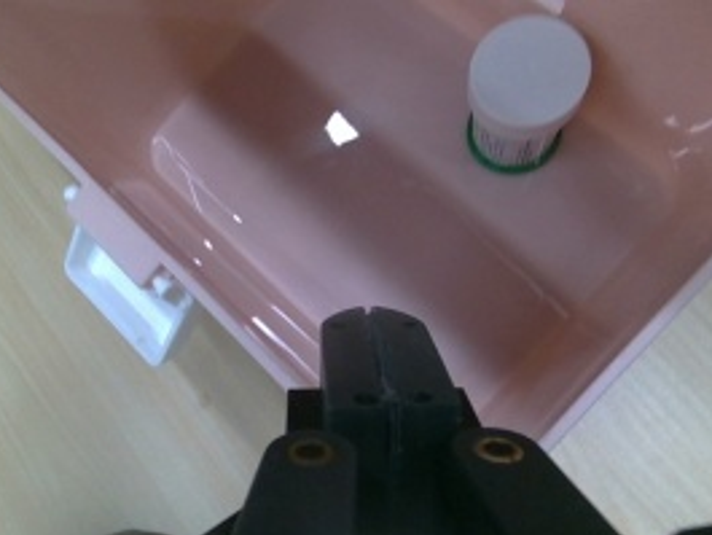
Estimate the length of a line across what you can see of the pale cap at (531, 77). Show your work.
Real size: about 3.9 cm
Endpoints: (471, 77), (589, 77)
Size in pixels = 589 - 471 = 118 px
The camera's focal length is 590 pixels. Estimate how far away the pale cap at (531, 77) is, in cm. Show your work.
Distance = focal length * real size / size in pixels = 590 * 3.9 / 118 = 19.5 cm
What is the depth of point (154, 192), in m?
0.29
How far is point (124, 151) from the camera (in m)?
0.28
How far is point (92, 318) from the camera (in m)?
0.29
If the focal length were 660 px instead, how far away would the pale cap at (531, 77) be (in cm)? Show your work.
Distance = focal length * real size / size in pixels = 660 * 3.9 / 118 = 21.8 cm
